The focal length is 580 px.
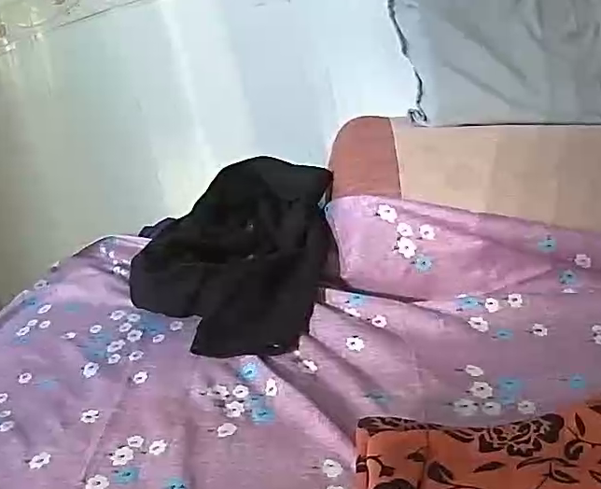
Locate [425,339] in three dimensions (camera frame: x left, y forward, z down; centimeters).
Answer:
(-13.9, 62.1, 10.0)

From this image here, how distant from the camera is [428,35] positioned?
83.4 cm

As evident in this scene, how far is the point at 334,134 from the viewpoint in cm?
101.5

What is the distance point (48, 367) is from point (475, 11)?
0.794 meters

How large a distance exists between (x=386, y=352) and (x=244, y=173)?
15.15 inches

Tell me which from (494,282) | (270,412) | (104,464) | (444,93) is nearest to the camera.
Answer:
(104,464)

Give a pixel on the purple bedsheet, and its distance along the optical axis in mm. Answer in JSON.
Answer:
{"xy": [133, 486], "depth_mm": 435}

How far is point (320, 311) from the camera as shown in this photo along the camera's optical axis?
2.261ft

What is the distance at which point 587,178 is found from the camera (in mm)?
723

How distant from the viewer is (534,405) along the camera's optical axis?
488mm

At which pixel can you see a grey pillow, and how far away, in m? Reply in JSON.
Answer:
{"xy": [535, 20], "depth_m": 0.798}

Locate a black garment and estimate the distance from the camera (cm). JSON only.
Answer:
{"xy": [236, 258], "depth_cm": 72.4}

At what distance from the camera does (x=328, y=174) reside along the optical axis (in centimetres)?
83.3

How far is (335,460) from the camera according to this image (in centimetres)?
44.8

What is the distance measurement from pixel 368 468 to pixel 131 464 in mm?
227

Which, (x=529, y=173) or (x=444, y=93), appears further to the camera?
(x=444, y=93)

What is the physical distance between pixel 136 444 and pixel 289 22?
759 mm

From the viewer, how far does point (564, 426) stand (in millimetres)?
385

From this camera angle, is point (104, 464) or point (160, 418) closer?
point (104, 464)

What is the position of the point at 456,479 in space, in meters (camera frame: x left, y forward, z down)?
(-0.107, 0.345, 0.148)
